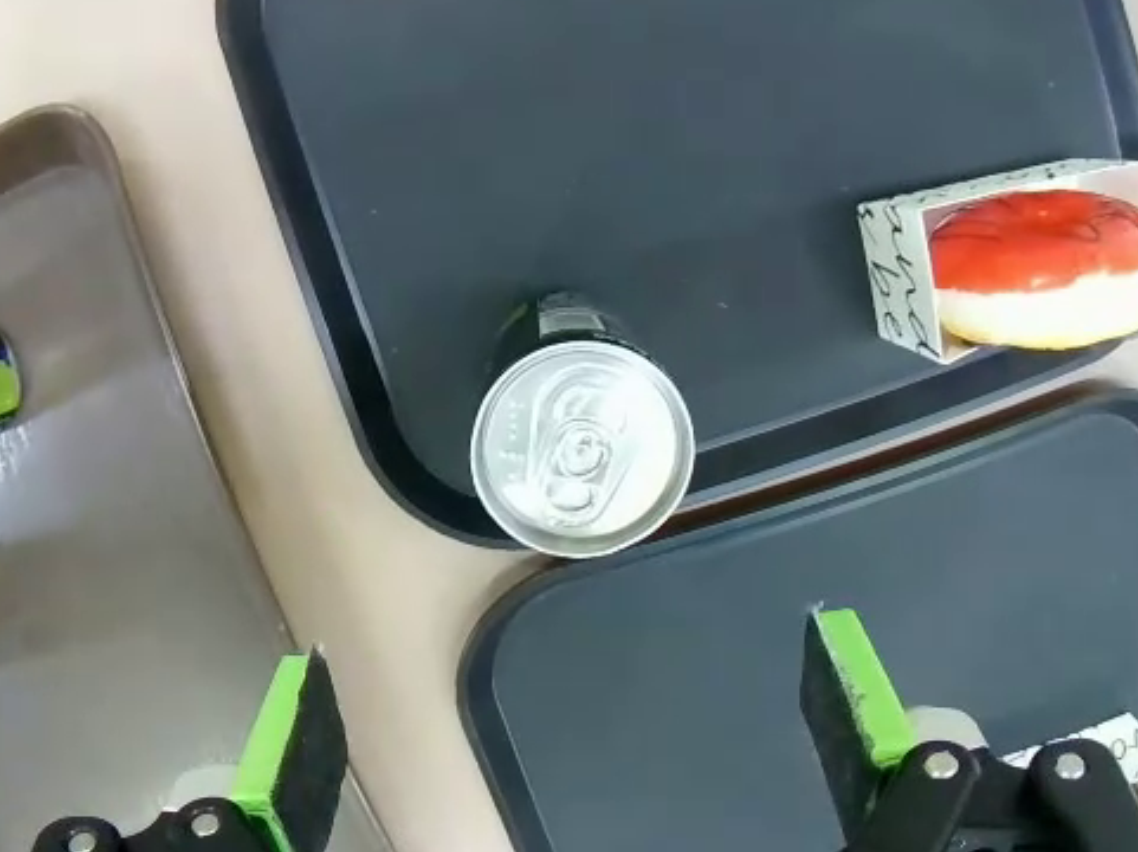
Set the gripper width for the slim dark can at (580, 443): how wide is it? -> 5.2 centimetres
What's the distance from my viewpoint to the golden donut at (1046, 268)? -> 21.0 centimetres
